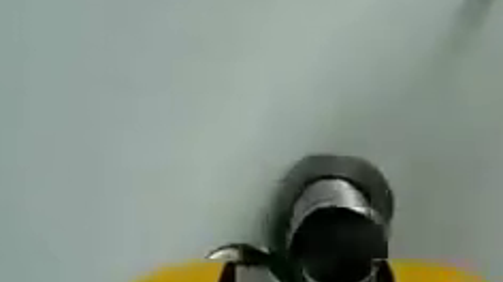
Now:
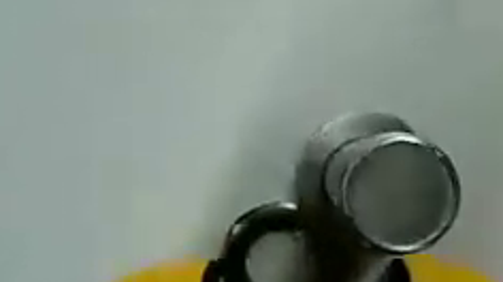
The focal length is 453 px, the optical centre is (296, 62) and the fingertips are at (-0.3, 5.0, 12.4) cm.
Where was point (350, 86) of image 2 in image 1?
[340, 128]
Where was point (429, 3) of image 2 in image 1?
[431, 63]
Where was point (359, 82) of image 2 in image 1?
[348, 126]
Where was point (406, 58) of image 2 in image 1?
[396, 111]
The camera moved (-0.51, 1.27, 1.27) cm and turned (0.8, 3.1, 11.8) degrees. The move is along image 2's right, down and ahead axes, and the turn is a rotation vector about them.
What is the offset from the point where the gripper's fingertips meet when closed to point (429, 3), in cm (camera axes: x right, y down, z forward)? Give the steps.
Match in image 1: (431, 63)
Lens distortion: small
Corrected for the turn = (431, 63) rotated by (-0.8, -3.1, -11.8) degrees = (403, 44)
Disparity in y = 44 - 3 = 41 px
Pixels from centre = 44 - 62 = -18 px
Depth = (focal length × move down - pixels from centre × move ahead) / disparity = (453 × 1.27 - (-18) × 1.27) / 41 = (575.31 - (-22.86)) / 41 = 598.17 / 41 = 14.6 cm
Right of the camera ≈ 4.5 cm
Down from the camera ≈ -2.0 cm
From the fingertips = (right, down, depth) - fingertips = (4.5, -2.0, 14.6) - (-0.3, 5.0, 12.4) = (4.8, -7.0, 2.2) cm
Between the fingers? no
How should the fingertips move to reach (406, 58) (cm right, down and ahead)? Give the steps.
Match in image 1: (396, 111)
Lens distortion: small
Corrected for the turn = (396, 111) rotated by (-0.8, -3.1, -11.8) degrees = (379, 98)
Disparity in y = 98 - 58 = 40 px
Pixels from centre = 98 - 62 = 36 px
Depth = (focal length × move down - pixels from centre × move ahead) / disparity = (453 × 1.27 - 36 × 1.27) / 40 = (575.31 - 45.72) / 40 = 529.59 / 40 = 13.2 cm
Right of the camera = (x - centre x) × depth / focal length = (406 - 296) × 13.2 / 453 = 3.2 cm
Down from the camera = (y - centre y) × depth / focal length = (58 - 62) × 13.2 / 453 = -0.1 cm
From the fingertips = (right, down, depth) - fingertips = (3.2, -0.1, 13.2) - (-0.3, 5.0, 12.4) = (3.5, -5.1, 0.8) cm
Between the fingers? no
